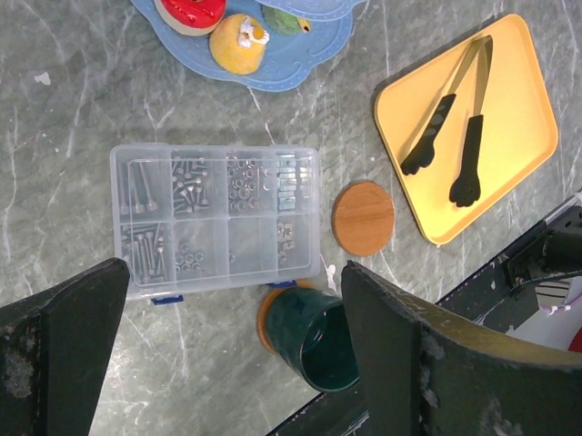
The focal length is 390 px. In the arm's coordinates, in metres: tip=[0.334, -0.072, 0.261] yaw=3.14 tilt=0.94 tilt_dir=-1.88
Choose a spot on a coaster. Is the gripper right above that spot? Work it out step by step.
Coaster: at (261, 328)
Going straight down, the gripper lands at: (150, 236)
Offset right in the picture ≈ 0.125 m
Offset up in the picture ≈ -0.105 m
Picture right, in the arm's axes = (cos(yaw), sin(yaw)) = (cos(3.14), sin(3.14)) = (-1.000, 0.002)
Picture up, in the arm's axes = (-sin(yaw), cos(yaw)) = (-0.002, -1.000)
Move = offset right × picture right + offset up × picture up = 0.125 × (-1.000, 0.002) + (-0.105) × (-0.002, -1.000) = (-0.125, 0.105) m
Goal = tip + move = (0.334, -0.072) + (-0.125, 0.105) = (0.209, 0.033) m
Distance to move = √((-0.125)² + 0.105²) = 0.163 m
Lined up (within 0.02 m)? 0.163 ≥ 0.02, so no
